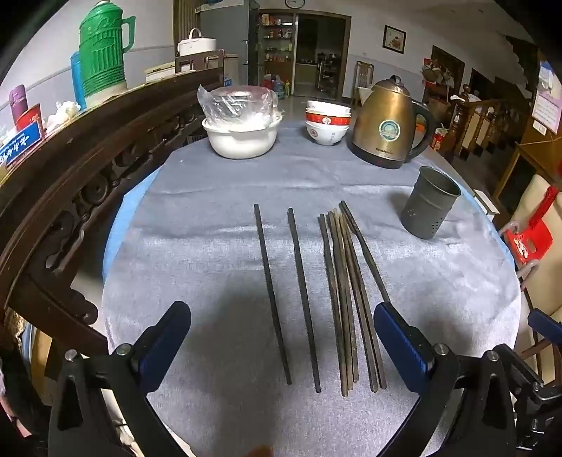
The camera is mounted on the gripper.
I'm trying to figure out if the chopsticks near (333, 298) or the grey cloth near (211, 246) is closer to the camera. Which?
chopsticks
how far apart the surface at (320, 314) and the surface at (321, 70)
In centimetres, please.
515
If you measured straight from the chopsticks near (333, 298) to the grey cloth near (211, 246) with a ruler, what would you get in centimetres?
17
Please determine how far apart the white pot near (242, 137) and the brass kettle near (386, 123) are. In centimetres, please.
32
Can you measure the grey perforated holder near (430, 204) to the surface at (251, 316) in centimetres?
30
